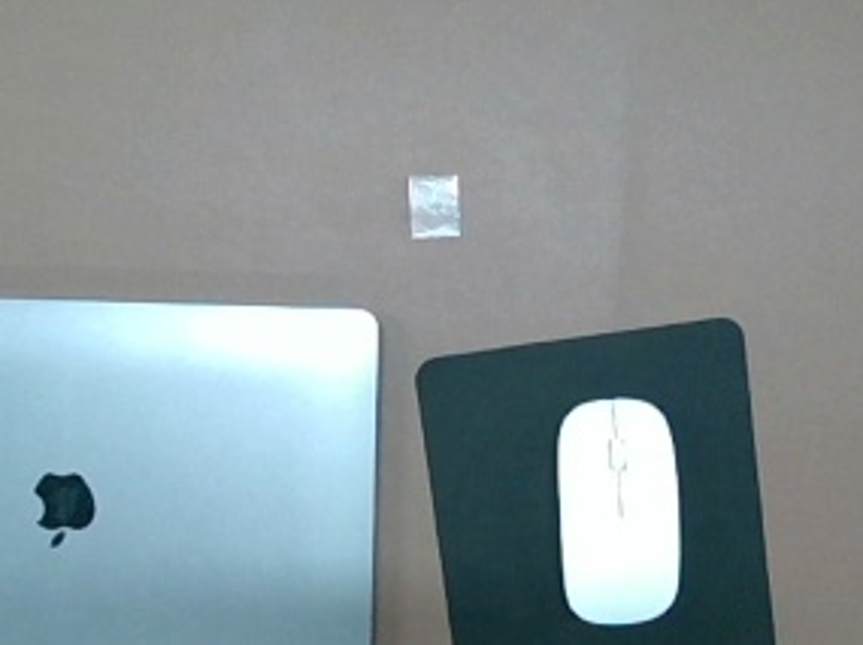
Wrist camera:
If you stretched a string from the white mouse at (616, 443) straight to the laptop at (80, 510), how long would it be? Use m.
Somewhere around 0.269 m.
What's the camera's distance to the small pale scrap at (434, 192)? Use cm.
It's roughly 57.3 cm from the lens.
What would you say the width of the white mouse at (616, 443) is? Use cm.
5.8 cm
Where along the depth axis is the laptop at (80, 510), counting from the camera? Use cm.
I'd estimate 58.4 cm.
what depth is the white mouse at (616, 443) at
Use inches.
It's about 23.0 in away.
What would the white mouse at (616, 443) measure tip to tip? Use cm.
I'd put the white mouse at (616, 443) at 11.3 cm.
